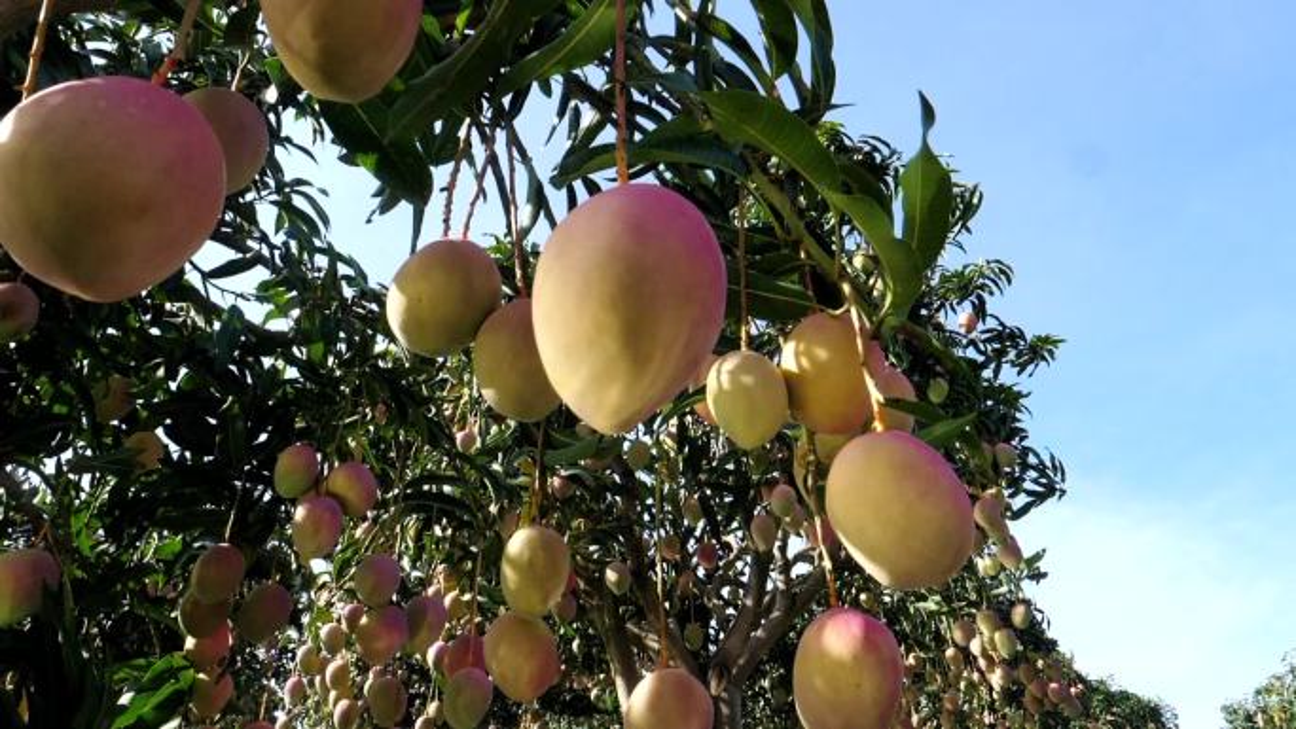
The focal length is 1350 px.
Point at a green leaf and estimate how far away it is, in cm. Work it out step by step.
Pixel: (819, 175)
Edges: (730, 91), (921, 283)
Span in the image = √((921 - 730)² + (283 - 91)²) = 271 px
Real span ≈ 14.8 cm
Distance from the camera = focal length × real span / span in the image = 1350 × 14.8 / 271 = 73.7 cm
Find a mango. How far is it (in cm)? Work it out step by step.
Pixel: (628, 303)
Edges: (597, 428), (656, 186)
Span in the image = √((656 - 597)² + (428 - 186)²) = 249 px
Real span ≈ 11.8 cm
Distance from the camera = focal length × real span / span in the image = 1350 × 11.8 / 249 = 64.0 cm
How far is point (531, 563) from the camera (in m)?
1.054
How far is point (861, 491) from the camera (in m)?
0.765
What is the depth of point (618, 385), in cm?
64.0
